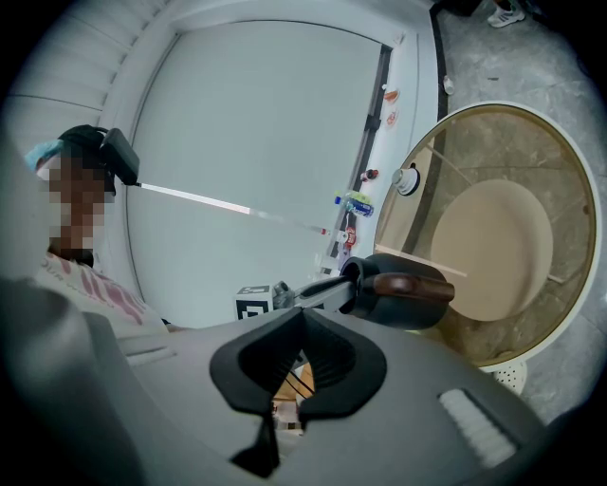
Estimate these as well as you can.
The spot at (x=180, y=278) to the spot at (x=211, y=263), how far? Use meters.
roughly 0.473m
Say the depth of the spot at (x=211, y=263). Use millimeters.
roughly 1037mm
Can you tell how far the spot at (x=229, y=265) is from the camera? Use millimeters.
roughly 1039mm
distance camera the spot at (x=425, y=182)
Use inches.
roughly 12.2in
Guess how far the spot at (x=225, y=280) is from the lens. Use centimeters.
roughly 108.1cm
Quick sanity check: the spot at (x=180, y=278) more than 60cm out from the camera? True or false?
true
